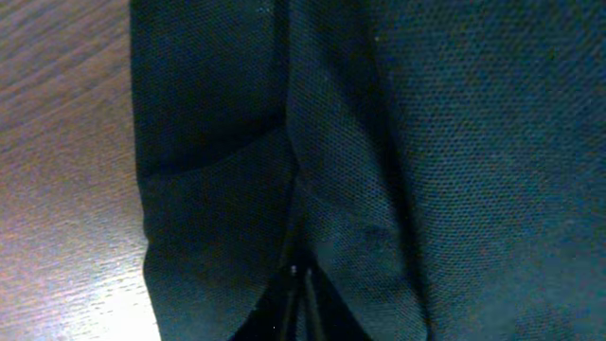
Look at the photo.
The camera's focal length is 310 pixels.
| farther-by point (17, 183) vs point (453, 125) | 0.05 metres |
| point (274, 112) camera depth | 0.09 metres |
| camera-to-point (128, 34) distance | 0.09 metres |
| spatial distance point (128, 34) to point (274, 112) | 0.05 metres |
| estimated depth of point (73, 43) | 0.10 metres |
